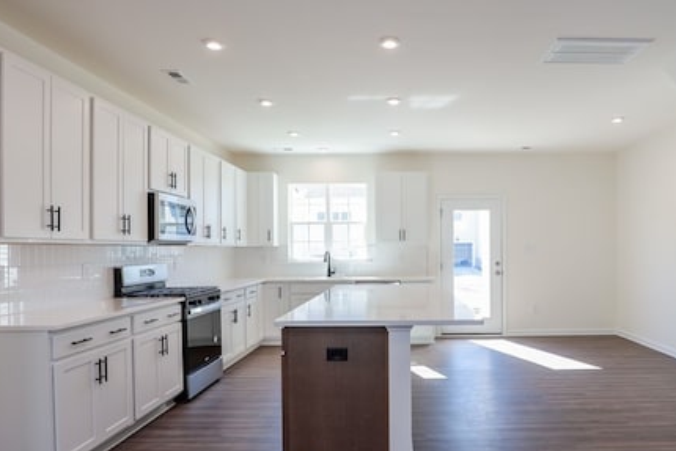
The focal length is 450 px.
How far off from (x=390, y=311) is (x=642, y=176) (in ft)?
15.8

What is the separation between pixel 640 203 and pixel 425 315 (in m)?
4.72

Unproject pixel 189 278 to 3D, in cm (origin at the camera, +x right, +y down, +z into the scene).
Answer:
(-160, 60, 522)

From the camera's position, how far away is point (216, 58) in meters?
3.40

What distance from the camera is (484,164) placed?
6387mm

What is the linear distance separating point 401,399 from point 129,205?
8.56ft

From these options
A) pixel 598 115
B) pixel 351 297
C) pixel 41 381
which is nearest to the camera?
pixel 41 381

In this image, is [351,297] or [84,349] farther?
[351,297]

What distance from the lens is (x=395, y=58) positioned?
10.6 feet

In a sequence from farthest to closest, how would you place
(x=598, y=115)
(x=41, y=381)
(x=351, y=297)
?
(x=598, y=115) > (x=351, y=297) > (x=41, y=381)

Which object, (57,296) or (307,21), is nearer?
(307,21)

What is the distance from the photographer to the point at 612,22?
8.52 ft

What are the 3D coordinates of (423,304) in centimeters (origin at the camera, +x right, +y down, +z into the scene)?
(57, 52, 287)

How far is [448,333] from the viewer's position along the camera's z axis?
625 cm

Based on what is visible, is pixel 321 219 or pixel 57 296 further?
pixel 321 219

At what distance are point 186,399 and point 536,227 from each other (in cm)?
497

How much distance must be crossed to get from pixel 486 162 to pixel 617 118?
205 cm

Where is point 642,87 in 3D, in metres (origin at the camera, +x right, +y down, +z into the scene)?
(2.61, -1.19, 3.60)

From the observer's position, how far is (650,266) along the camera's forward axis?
5.22m

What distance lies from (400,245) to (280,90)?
124 inches

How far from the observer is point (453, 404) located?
3512 millimetres

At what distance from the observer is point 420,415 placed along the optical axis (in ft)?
10.9

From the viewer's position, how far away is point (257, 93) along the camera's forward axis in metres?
4.09
